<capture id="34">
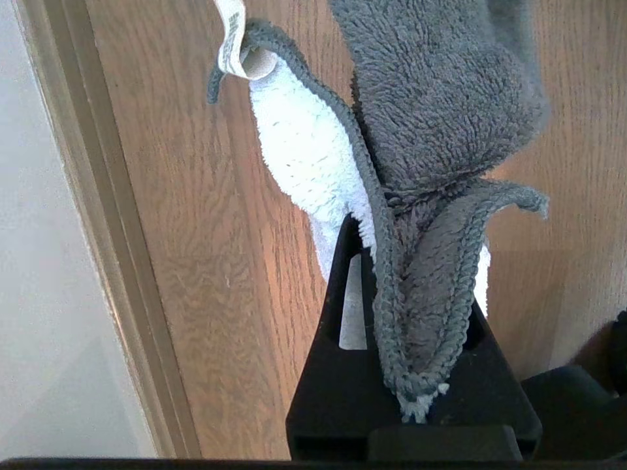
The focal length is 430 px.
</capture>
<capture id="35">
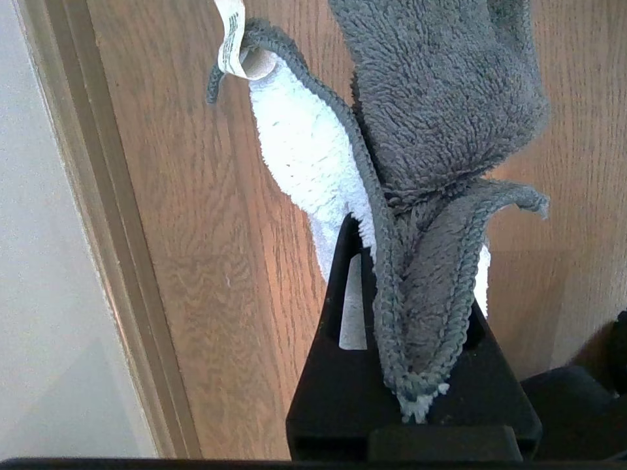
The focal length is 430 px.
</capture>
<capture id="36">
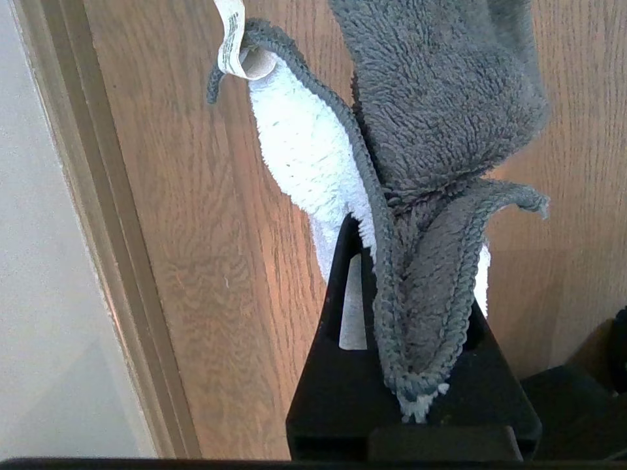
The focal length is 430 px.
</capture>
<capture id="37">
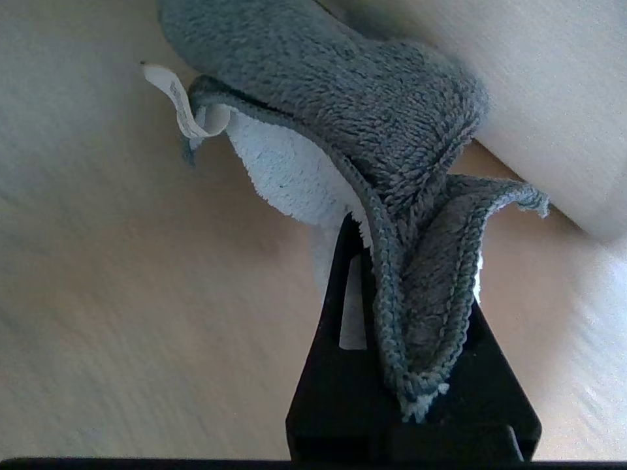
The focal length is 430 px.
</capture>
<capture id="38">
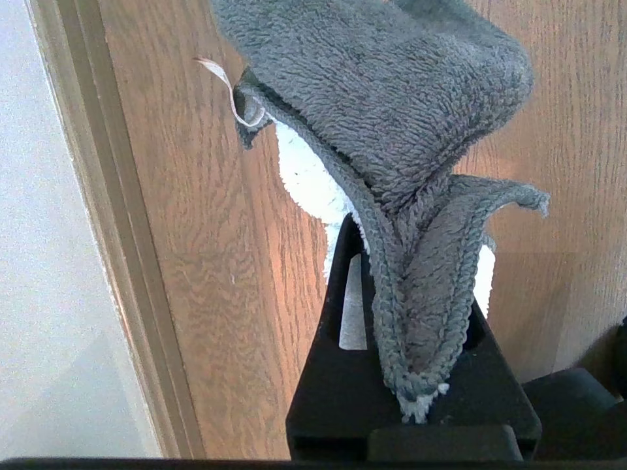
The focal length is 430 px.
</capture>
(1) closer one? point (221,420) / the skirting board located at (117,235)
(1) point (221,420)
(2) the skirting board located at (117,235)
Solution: (2) the skirting board located at (117,235)
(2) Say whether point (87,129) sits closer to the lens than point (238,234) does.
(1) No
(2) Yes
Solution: (2) Yes
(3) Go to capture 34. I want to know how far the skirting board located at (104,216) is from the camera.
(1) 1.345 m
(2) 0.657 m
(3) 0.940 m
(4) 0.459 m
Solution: (4) 0.459 m
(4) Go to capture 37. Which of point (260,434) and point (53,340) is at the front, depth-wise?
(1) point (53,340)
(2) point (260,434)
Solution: (1) point (53,340)
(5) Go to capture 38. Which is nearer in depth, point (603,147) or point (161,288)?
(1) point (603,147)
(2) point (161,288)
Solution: (1) point (603,147)
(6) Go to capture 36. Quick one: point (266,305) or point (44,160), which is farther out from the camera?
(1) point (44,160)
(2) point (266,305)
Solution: (2) point (266,305)
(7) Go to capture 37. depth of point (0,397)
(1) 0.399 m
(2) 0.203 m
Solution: (2) 0.203 m
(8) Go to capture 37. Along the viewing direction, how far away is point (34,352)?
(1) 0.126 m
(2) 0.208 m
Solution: (2) 0.208 m
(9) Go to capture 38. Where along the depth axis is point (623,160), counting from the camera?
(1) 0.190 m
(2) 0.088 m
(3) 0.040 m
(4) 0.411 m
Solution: (4) 0.411 m
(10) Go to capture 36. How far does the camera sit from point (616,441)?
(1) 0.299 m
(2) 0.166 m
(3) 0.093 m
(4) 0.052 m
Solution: (1) 0.299 m
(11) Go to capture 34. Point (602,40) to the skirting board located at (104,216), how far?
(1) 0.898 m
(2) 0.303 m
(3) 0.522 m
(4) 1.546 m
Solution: (3) 0.522 m
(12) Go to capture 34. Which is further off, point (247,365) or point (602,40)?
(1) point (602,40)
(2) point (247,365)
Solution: (2) point (247,365)
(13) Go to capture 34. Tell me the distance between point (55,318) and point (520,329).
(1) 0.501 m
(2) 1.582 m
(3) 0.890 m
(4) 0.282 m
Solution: (1) 0.501 m
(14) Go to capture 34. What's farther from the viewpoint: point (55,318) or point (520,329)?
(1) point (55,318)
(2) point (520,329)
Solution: (2) point (520,329)
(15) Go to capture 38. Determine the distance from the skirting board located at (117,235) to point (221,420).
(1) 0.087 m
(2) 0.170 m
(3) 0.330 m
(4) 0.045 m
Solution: (3) 0.330 m
